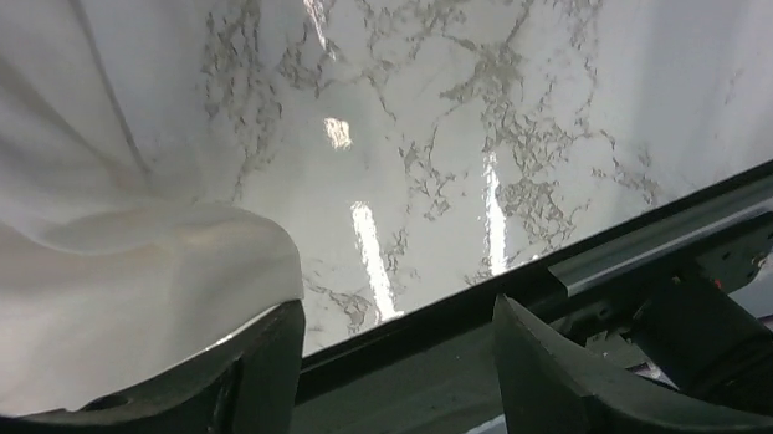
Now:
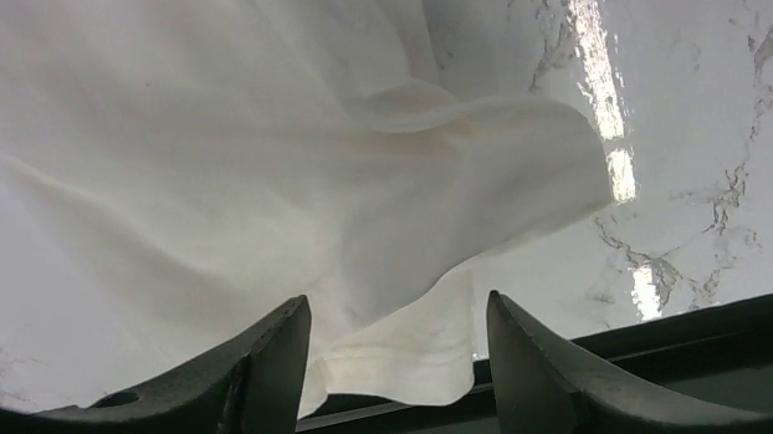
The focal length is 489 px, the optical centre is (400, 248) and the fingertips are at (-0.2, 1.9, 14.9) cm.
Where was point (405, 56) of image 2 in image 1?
[108, 173]
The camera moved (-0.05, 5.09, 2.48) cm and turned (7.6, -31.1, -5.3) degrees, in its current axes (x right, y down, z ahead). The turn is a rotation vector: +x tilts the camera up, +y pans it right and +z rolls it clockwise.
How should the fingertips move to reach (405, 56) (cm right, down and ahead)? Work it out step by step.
Match in image 1: (108, 173)
Lens distortion: small
With the camera's turn undone = (108, 173) rotated by (-7.6, 31.1, 5.3) degrees = (408, 234)
Disparity in y = 234 − 56 = 178 px
Pixels from centre = 234 − 248 = -14 px
Depth = (focal length × move down − pixels from centre × move ahead) / disparity = (489 × 5.09 − (-14) × 2.48) / 178 = (2489.01 − (-34.72)) / 178 = 2523.73 / 178 = 14.2 cm
Right of the camera = (x − centre x) × depth / focal length = (405 − 400) × 14.2 / 489 = 0.1 cm
Down from the camera = (y − centre y) × depth / focal length = (56 − 248) × 14.2 / 489 = -5.6 cm
Offset = (right, down, depth) − fingertips = (0.1, -5.6, 14.2) − (-0.2, 1.9, 14.9) = (0.3, -7.5, -0.7) cm
Between the fingers? no
